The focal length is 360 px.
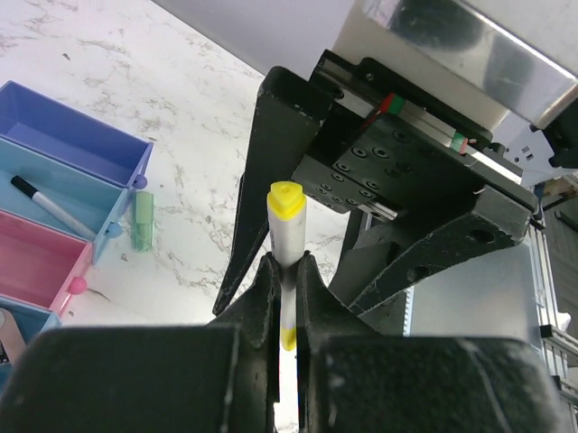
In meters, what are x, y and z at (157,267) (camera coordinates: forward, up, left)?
(0.462, -0.065, 0.179)

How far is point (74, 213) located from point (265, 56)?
1.721 ft

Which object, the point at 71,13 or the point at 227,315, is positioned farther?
the point at 71,13

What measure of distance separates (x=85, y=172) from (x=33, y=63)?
23.6cm

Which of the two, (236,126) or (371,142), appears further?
(236,126)

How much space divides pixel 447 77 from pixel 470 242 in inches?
2.21

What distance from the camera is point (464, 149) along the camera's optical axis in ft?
0.383

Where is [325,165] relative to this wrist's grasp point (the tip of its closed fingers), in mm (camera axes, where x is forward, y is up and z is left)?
(6, 41, -15)

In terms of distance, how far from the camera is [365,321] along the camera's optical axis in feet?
1.901

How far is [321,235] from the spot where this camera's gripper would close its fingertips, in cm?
47.1

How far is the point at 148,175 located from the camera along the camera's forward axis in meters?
0.510

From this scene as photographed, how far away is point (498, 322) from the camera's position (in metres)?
0.743

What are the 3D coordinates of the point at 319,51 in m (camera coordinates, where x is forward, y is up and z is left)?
(0.727, 0.343, -0.052)

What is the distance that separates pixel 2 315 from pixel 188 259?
20.4cm

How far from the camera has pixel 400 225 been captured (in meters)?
0.155

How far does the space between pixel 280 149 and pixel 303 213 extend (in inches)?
0.93

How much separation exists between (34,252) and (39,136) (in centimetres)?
16.0

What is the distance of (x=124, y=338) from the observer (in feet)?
0.111

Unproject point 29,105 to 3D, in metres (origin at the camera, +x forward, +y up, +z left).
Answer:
(0.427, 0.136, 0.323)

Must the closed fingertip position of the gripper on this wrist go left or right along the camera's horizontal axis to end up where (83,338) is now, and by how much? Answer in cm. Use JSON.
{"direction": "left", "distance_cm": 1.9}

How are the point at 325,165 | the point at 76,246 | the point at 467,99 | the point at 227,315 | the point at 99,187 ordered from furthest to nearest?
1. the point at 99,187
2. the point at 76,246
3. the point at 325,165
4. the point at 467,99
5. the point at 227,315

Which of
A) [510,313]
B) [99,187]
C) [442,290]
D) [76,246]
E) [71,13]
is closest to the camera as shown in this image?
[76,246]

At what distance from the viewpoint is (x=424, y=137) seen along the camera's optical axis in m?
0.110

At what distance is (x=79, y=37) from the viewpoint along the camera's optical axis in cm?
54.8

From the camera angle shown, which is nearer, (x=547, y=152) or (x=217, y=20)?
(x=547, y=152)

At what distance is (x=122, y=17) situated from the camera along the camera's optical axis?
1.988ft

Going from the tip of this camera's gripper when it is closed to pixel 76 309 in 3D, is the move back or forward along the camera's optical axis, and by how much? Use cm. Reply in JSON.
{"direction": "forward", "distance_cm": 25.0}
